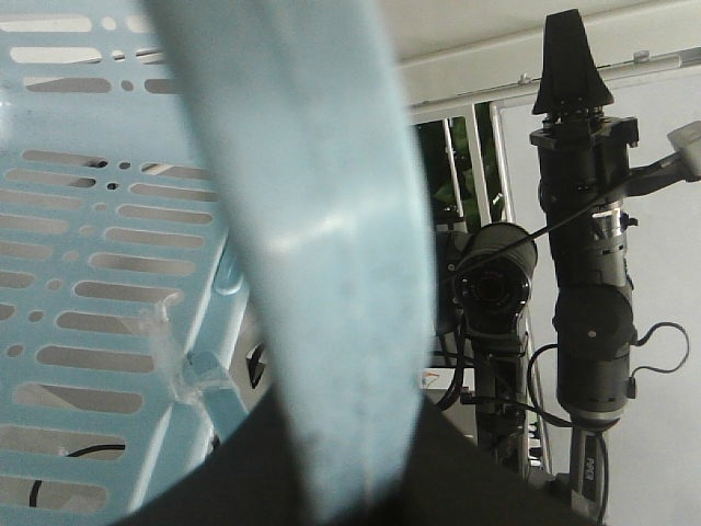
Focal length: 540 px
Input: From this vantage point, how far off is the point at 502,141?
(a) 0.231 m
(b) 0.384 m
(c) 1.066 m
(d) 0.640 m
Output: (c)
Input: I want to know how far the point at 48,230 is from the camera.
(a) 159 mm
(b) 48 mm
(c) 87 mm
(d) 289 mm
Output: (d)
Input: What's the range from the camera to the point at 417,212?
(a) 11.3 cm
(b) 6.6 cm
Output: (b)
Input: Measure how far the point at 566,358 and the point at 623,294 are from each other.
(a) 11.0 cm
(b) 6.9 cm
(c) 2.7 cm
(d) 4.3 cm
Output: (b)
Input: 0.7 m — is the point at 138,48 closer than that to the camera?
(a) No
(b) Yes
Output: (b)
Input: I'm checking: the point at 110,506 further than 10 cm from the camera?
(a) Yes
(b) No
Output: (a)
